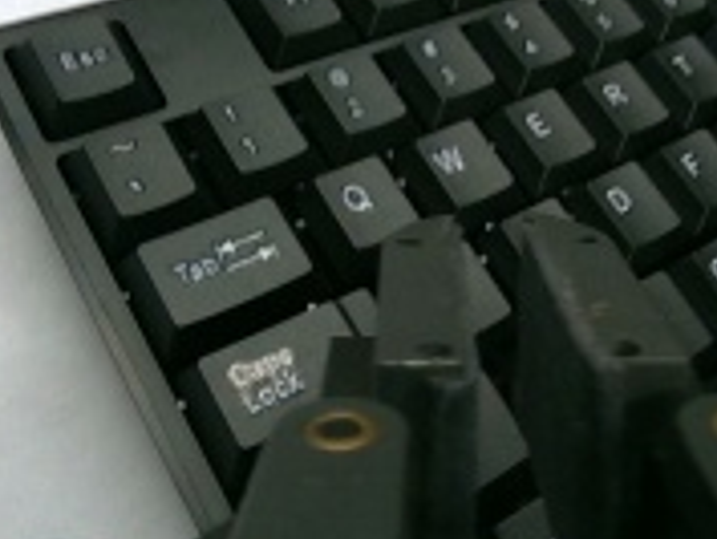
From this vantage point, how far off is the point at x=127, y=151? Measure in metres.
0.134 m
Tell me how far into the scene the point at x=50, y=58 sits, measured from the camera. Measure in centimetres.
13.8 cm
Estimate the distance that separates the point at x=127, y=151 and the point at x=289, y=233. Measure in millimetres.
27 mm
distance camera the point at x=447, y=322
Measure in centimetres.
8.1 cm
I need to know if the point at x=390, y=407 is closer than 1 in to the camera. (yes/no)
no
